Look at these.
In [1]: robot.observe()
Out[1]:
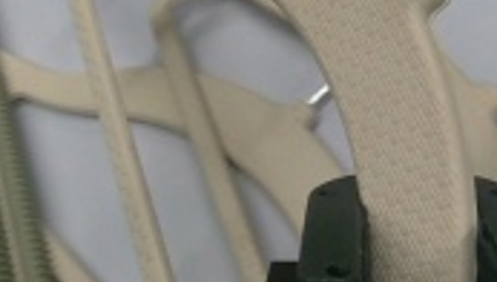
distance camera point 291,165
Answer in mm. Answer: Close to 162 millimeters.
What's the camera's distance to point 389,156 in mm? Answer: Approximately 86 millimeters.
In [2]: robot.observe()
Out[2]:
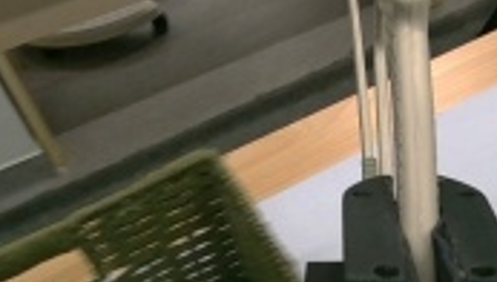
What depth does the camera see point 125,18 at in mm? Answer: I'd say 1945 millimeters.
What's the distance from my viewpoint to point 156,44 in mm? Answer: Looks like 1977 millimeters.
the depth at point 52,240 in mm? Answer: It's about 356 millimeters away.
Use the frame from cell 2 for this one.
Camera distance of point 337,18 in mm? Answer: It's roughly 1905 millimeters from the lens.
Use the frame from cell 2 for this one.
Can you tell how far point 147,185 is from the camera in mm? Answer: About 365 millimeters from the camera.
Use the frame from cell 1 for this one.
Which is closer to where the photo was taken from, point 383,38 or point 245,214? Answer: Going with point 383,38.
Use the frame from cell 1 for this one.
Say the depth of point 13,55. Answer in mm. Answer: Point 13,55 sits about 204 millimeters away.
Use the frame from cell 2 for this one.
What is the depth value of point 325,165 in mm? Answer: Approximately 549 millimeters.
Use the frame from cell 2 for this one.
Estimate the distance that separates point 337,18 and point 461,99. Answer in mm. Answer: 1367 millimeters
